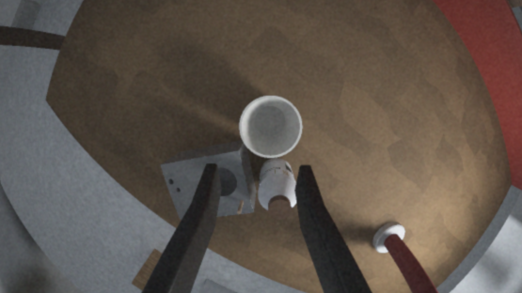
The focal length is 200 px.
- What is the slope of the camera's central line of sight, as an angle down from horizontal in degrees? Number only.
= 77
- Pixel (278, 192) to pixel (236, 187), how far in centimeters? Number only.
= 7.1
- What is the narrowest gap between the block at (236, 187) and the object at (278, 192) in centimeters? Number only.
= 1.4
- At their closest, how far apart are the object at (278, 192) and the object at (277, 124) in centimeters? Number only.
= 2.7
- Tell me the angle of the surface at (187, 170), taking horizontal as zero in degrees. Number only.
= 0
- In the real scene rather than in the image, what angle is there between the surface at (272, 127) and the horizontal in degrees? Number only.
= 0
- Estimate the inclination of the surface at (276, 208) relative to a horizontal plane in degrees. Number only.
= 0
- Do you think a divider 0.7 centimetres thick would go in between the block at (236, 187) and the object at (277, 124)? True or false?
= true
